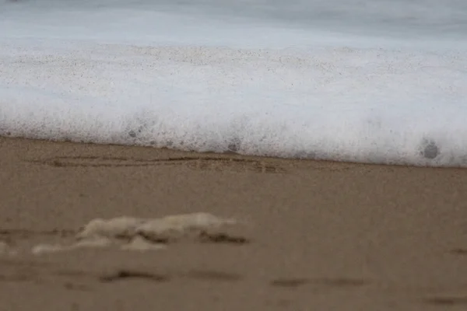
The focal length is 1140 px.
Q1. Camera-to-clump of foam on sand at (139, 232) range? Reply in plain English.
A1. The clump of foam on sand at (139, 232) lies at roughly 5.8 ft from the camera.

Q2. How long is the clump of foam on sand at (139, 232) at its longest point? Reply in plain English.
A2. The physical length of the clump of foam on sand at (139, 232) comes to roughly 1.0 ft.

